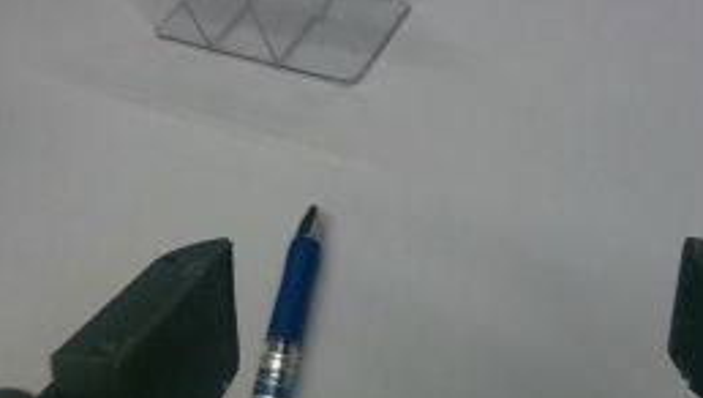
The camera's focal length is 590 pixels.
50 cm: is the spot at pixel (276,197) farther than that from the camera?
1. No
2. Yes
1. No
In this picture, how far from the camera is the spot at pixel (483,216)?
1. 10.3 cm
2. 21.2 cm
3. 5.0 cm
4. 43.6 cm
2. 21.2 cm
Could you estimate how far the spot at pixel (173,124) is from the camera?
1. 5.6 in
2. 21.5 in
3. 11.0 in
3. 11.0 in
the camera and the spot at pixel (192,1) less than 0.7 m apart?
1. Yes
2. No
1. Yes
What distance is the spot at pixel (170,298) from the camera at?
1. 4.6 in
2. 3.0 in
2. 3.0 in
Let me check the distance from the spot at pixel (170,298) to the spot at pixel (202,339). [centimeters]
1.0 cm
